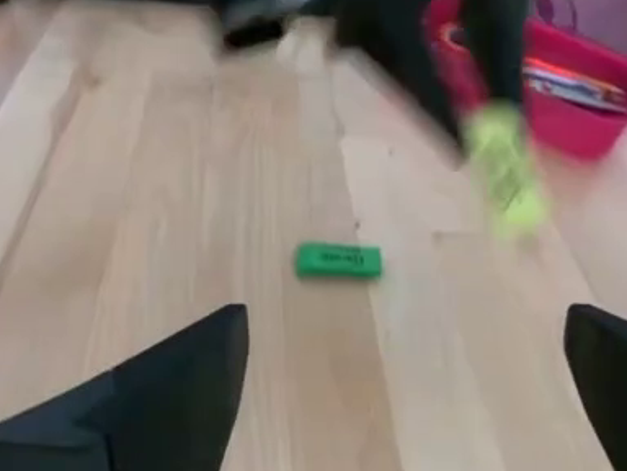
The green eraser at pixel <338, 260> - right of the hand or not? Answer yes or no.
no
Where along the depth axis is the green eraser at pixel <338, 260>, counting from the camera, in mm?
roughly 299 millimeters
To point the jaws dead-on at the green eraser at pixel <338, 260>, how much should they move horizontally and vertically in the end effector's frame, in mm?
left: 20 millimeters / down: 64 millimeters
